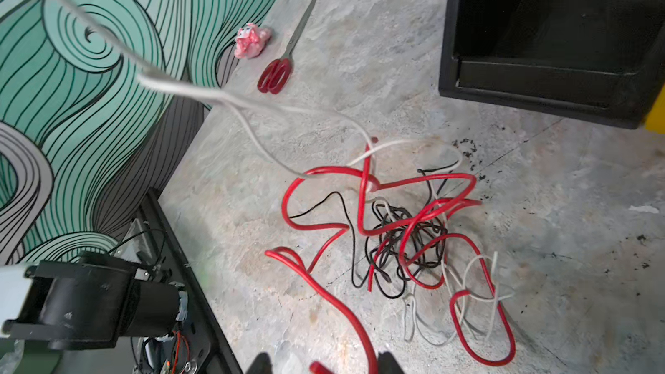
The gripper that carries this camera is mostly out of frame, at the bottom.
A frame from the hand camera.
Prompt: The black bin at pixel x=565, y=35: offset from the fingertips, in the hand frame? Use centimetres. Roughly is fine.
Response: right: 19, up: 10 and forward: 18

